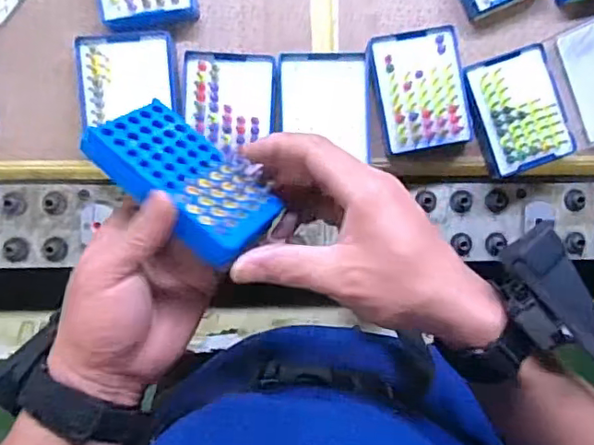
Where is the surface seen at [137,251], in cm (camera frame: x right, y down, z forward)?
(-8.9, 1.6, 33.4)

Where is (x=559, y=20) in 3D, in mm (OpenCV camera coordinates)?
(250, -191, 504)

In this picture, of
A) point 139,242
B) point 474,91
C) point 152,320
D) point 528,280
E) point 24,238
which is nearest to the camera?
point 528,280

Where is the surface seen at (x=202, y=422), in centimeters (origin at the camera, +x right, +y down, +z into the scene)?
(-5.4, 11.9, 34.7)

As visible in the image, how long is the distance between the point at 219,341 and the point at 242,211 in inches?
11.86

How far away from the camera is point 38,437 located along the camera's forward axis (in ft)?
1.13

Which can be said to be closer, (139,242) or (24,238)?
(139,242)

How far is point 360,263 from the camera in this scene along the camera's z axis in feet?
0.99

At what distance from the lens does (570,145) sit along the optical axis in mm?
486

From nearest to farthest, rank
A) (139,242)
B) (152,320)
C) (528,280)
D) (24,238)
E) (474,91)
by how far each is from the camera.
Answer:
(528,280), (139,242), (152,320), (474,91), (24,238)

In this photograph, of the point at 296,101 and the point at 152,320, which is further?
the point at 296,101

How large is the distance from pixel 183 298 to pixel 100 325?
0.06m

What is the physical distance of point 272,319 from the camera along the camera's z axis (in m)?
0.61

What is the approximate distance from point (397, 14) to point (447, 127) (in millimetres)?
120

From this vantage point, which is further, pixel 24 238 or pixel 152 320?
pixel 24 238

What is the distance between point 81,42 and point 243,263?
298mm

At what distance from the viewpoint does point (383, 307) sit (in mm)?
301

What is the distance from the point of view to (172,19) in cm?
50.3

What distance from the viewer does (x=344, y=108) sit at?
1.629 ft

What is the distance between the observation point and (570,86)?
19.97 inches

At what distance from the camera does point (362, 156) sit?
1.618 ft

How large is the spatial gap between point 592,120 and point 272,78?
299 millimetres

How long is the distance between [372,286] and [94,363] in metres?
0.17
